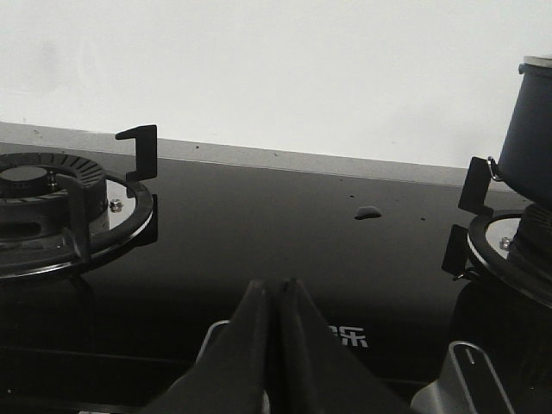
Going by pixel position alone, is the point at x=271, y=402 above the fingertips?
no
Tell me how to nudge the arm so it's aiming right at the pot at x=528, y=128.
right: 17.4 centimeters; up: 0.8 centimeters
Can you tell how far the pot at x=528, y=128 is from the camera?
~29.1 centimeters
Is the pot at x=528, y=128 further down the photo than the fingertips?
no
